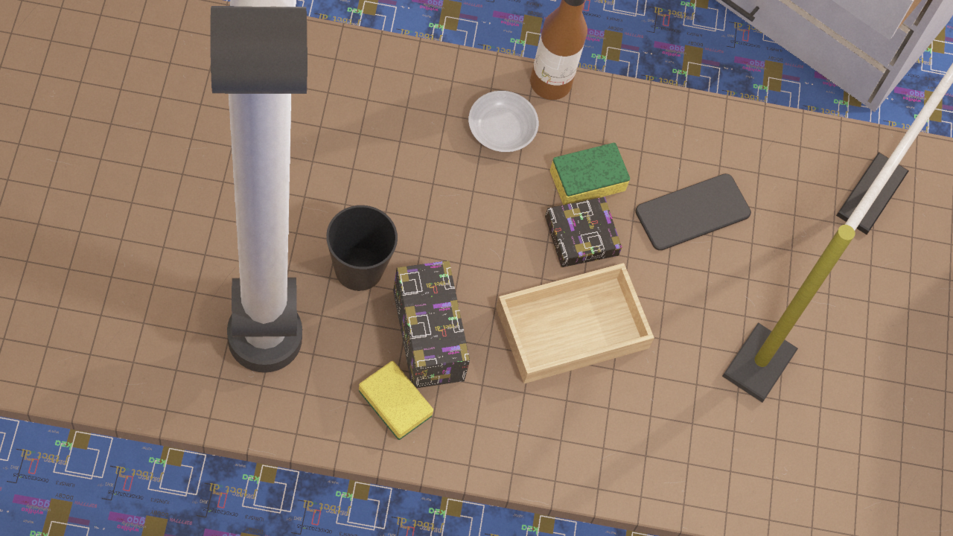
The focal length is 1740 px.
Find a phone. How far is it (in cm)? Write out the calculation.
Pixel: (692, 211)
Opposite edges: (644, 229), (741, 193)
Size in pixels = √((741 − 644)² + (229 − 193)²) = 103 px
True size ≈ 15.1 cm
Distance = focal length × true size ÷ size in pixels = 1740 × 15.1 ÷ 103 = 255.1 cm
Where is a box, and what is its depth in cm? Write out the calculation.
Pixel: (583, 231)
Opposite edges: (551, 238), (613, 225)
Size in pixels = √((613 − 551)² + (238 − 225)²) = 63 px
True size ≈ 8.7 cm
Distance = focal length × true size ÷ size in pixels = 1740 × 8.7 ÷ 63 = 240.3 cm
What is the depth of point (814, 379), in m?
2.319
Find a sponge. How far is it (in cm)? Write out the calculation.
Pixel: (590, 173)
Opposite edges: (554, 183), (624, 165)
Size in pixels = √((624 − 554)² + (183 − 165)²) = 72 px
True size ≈ 10.0 cm
Distance = focal length × true size ÷ size in pixels = 1740 × 10.0 ÷ 72 = 241.7 cm
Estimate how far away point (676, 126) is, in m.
2.464
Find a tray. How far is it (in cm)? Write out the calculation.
Pixel: (574, 322)
Opposite edges: (508, 341), (639, 304)
Size in pixels = √((639 − 508)² + (341 − 304)²) = 136 px
True size ≈ 18.6 cm
Distance = focal length × true size ÷ size in pixels = 1740 × 18.6 ÷ 136 = 238.0 cm
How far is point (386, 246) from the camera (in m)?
2.285
